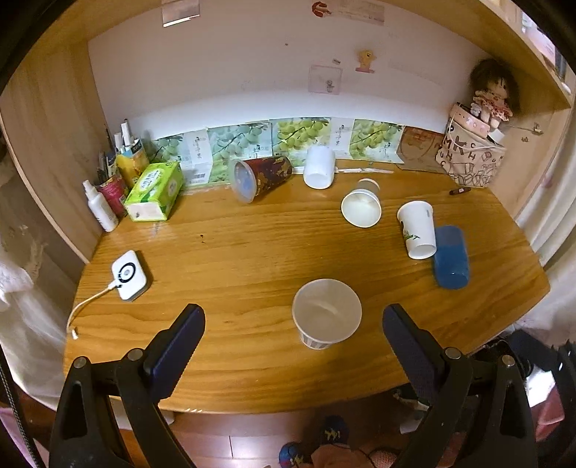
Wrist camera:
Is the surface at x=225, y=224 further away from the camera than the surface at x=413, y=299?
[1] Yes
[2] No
[1]
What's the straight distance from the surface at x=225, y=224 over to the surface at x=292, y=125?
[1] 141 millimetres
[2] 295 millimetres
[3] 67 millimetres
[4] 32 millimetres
[2]
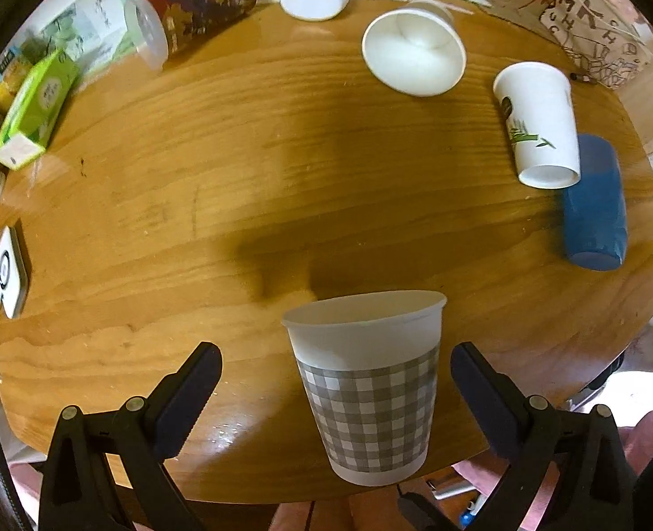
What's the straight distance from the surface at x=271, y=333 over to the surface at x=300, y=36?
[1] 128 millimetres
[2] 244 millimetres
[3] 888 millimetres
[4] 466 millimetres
[2]
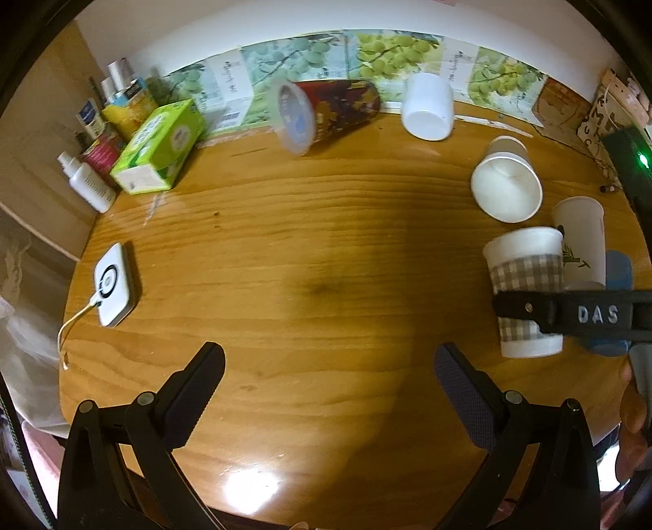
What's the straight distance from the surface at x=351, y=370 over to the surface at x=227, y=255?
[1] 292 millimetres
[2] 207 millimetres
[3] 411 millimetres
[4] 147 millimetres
[4]
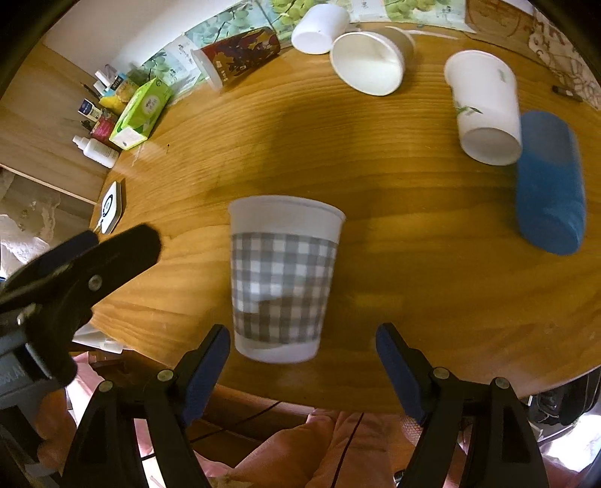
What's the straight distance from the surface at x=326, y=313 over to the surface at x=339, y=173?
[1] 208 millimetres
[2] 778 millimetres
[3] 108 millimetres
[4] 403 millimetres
[3]
